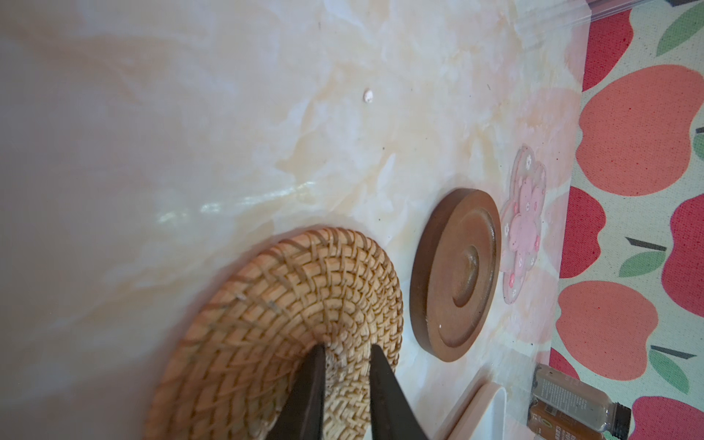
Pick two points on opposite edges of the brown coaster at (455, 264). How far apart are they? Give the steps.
Physical size ≈ 10.1 cm
Opposite edges: (438, 357), (472, 189)
Size in pixels = √((472 - 438)² + (357 - 189)²) = 171 px
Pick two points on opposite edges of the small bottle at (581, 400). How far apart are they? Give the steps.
Physical size ≈ 5.2 cm
Opposite edges: (573, 418), (589, 385)
Size in pixels = √((589 - 573)² + (418 - 385)²) = 37 px
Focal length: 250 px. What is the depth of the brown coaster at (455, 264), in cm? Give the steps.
Depth = focal length × physical size / size in pixels = 250 × 10.1 / 171 = 14.8 cm
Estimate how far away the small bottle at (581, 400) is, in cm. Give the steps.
Depth = focal length × physical size / size in pixels = 250 × 5.2 / 37 = 35.1 cm
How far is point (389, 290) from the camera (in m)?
0.119
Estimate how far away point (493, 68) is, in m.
0.180
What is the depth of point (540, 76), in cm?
25.3
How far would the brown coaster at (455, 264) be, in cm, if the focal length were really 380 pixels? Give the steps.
Depth = focal length × physical size / size in pixels = 380 × 10.1 / 171 = 22.4 cm
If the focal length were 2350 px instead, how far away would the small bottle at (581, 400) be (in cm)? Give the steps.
Depth = focal length × physical size / size in pixels = 2350 × 5.2 / 37 = 330.3 cm
